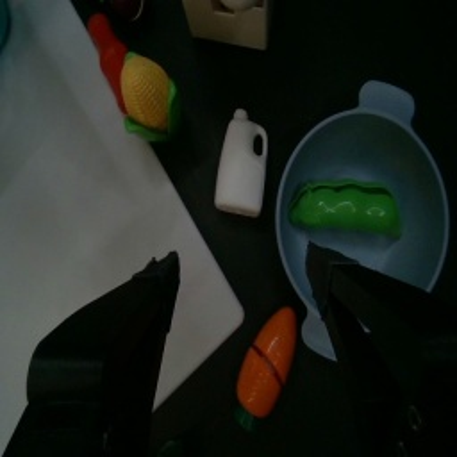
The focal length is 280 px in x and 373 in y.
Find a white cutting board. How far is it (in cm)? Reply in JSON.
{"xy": [86, 204], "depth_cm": 28.5}
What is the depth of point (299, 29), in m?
0.280
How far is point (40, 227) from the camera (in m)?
0.288
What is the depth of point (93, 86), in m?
0.295
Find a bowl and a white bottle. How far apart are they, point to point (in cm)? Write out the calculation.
Bowl: at (375, 140), depth ~ 23.4 cm
White bottle: at (240, 182), depth ~ 24.4 cm
Gap across the image ~ 11.6 cm
Depth gap = 24.4 - 23.4 = 1.0 cm
Total distance = sqrt(gap across the image**2 + depth gap**2) = sqrt(11.6**2 + 1.0**2) = 11.6 cm
